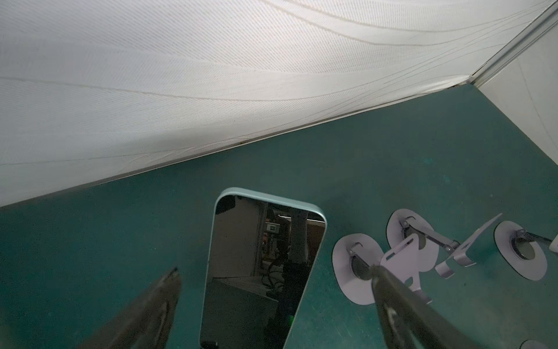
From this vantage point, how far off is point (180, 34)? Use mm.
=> 174 millimeters.
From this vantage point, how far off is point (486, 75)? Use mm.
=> 512 millimeters.
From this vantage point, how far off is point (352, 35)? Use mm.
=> 250 millimeters.
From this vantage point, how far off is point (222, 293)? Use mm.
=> 141 millimeters.
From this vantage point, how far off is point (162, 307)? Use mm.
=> 79 millimeters.
